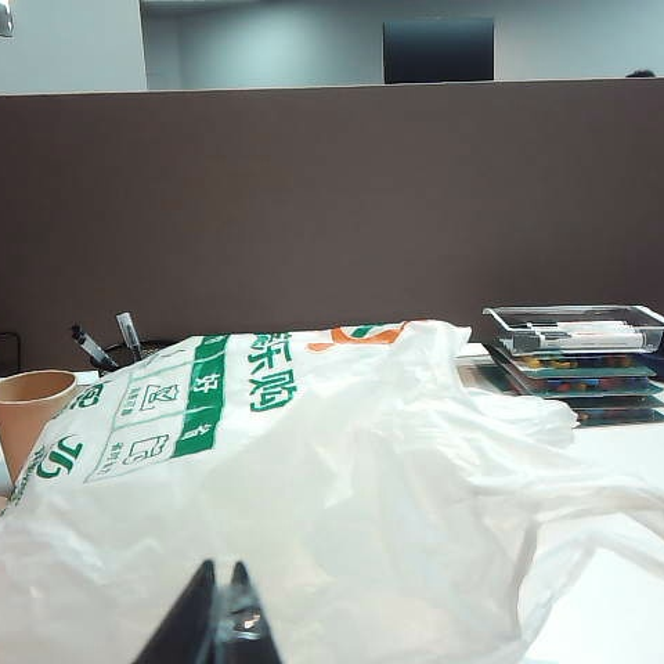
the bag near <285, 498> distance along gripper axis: 6.0 in.
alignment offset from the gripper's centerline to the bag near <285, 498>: Right: 0.4 in, down: 5.0 in.
